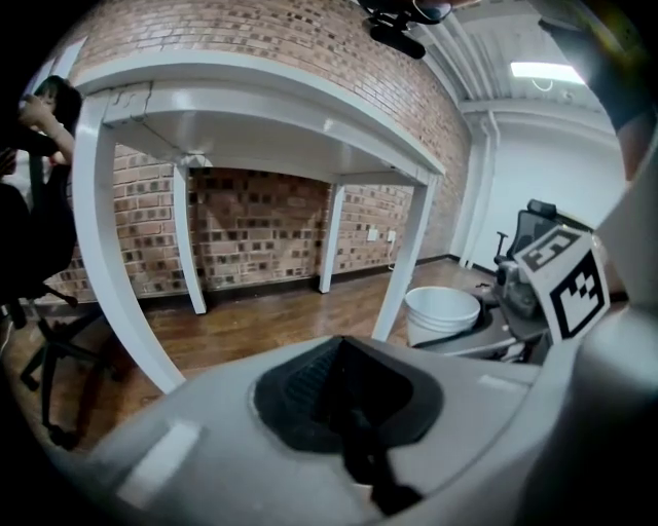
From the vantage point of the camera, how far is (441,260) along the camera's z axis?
2154 millimetres

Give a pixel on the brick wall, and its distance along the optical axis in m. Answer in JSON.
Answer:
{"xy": [258, 221], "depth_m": 0.656}

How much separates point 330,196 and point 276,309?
25.82 inches

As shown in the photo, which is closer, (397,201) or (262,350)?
(262,350)

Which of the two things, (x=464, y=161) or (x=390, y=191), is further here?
(x=464, y=161)

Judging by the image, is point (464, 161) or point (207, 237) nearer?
point (207, 237)

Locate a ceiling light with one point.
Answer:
(546,73)

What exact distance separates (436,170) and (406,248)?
0.25 metres

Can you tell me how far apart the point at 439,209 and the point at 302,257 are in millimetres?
1706

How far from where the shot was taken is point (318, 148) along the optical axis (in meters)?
0.29

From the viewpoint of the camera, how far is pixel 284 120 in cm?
15.2

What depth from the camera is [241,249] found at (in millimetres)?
655

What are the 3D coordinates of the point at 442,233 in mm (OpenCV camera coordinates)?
(1477, -366, 1886)

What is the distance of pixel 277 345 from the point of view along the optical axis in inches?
21.13

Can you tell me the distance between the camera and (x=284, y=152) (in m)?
0.37

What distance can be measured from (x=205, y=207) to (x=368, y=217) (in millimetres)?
914

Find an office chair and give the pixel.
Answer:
[529,221]

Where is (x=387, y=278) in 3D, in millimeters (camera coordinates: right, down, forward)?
(433, 159, 1265)

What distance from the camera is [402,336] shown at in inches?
26.26

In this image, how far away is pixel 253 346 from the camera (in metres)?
0.51
